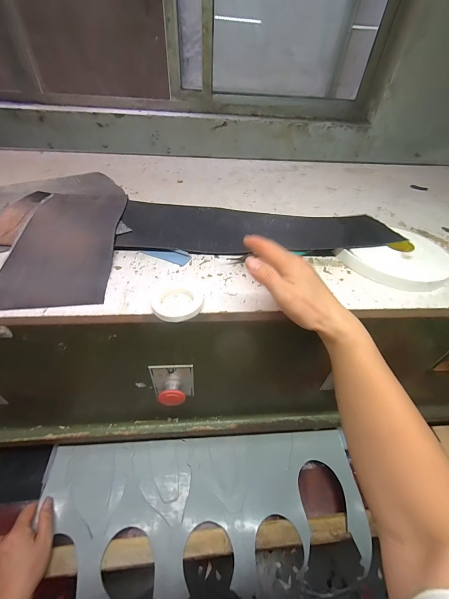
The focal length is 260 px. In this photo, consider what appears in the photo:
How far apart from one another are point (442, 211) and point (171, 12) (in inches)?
55.39

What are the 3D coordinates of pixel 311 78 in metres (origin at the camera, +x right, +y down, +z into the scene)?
(0.452, -1.142, 1.327)

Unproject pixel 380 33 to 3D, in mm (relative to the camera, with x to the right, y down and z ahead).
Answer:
(709, -1211, 1166)

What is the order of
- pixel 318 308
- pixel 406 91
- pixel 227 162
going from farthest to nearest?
pixel 406 91 > pixel 227 162 > pixel 318 308

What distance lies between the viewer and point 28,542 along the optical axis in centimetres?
36.9

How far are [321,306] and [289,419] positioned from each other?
0.33 meters

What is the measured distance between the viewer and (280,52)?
4.165ft

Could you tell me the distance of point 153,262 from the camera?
373 millimetres

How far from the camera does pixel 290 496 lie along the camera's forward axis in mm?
453

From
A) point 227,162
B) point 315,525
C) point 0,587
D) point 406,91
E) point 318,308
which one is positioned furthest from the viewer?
point 406,91

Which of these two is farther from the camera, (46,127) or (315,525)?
(46,127)

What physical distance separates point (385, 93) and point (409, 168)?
841mm

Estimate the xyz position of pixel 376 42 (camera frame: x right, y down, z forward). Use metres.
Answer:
(0.707, -1.195, 1.192)

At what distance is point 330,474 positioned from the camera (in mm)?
497

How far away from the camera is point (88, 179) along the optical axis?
571mm

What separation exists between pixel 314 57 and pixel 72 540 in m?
1.91

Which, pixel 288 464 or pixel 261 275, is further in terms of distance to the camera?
pixel 288 464

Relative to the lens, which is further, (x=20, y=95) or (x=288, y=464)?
(x=20, y=95)

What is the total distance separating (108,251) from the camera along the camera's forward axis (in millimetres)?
372

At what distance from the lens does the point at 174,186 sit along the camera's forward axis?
0.57 m

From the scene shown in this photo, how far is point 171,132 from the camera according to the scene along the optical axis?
1378 mm

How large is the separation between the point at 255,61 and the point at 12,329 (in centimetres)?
164.8

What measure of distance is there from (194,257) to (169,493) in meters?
0.41
